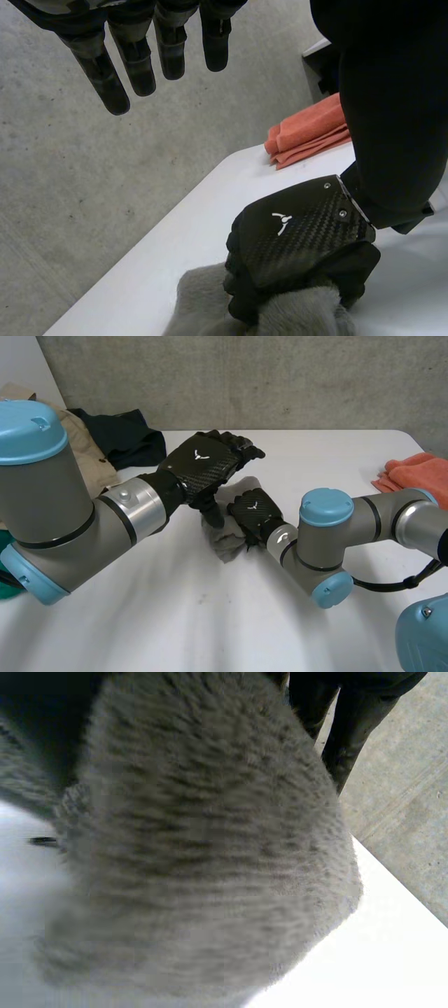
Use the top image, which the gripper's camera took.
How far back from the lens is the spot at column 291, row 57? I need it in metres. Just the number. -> 1.554
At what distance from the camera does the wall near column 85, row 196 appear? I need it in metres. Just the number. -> 0.631
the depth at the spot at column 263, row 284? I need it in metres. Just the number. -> 0.191
